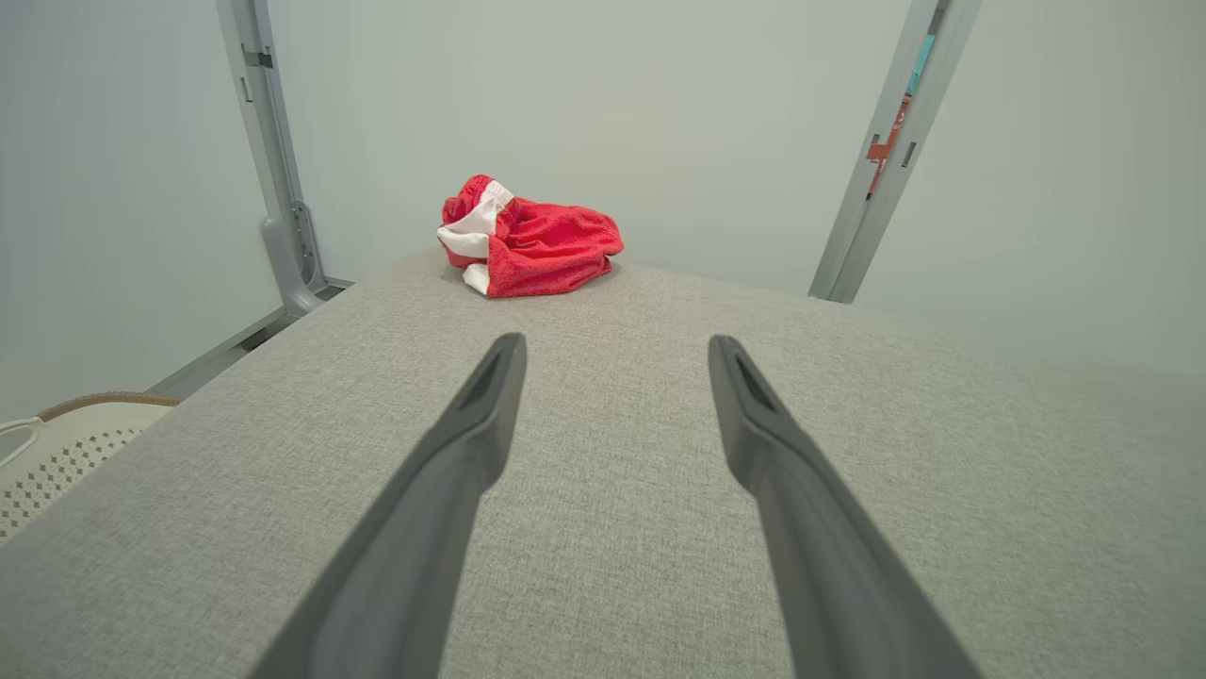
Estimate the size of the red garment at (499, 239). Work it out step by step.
Actual span ≈ 15.0 cm
Endpoints: (443, 221), (603, 273)
Span in the image = √((603 − 443)² + (273 − 221)²) = 168 px
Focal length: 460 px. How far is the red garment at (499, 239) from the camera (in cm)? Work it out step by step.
Depth = focal length × actual span / span in the image = 460 × 15.0 / 168 = 41.1 cm
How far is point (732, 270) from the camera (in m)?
0.780
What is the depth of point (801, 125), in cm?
65.5
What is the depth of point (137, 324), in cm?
60.5
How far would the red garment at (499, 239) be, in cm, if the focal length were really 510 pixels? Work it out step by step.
Depth = focal length × actual span / span in the image = 510 × 15.0 / 168 = 45.5 cm
